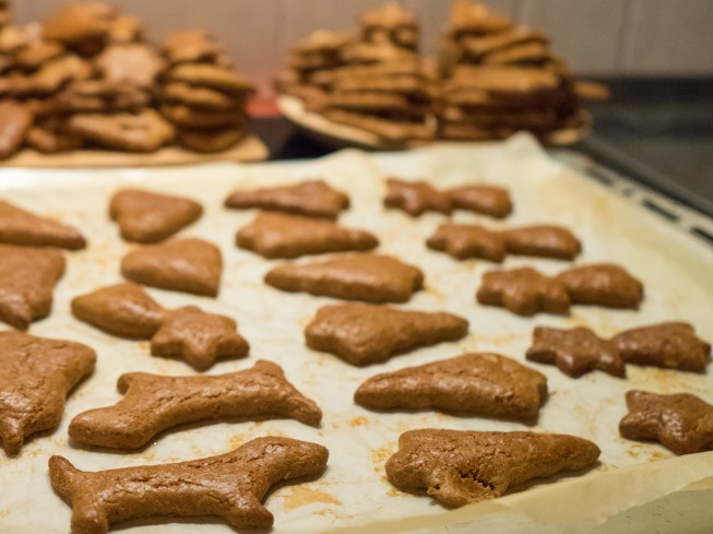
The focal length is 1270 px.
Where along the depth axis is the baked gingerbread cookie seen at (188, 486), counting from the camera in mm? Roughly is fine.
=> 551 millimetres.
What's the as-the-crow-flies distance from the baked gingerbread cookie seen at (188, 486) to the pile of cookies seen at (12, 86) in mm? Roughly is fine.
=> 466 millimetres.
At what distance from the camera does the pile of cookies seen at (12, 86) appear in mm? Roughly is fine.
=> 927 millimetres.
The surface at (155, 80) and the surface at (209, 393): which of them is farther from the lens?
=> The surface at (155, 80).
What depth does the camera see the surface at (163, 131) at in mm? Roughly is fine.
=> 929 millimetres.
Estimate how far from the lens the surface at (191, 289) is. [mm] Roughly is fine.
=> 727 millimetres.
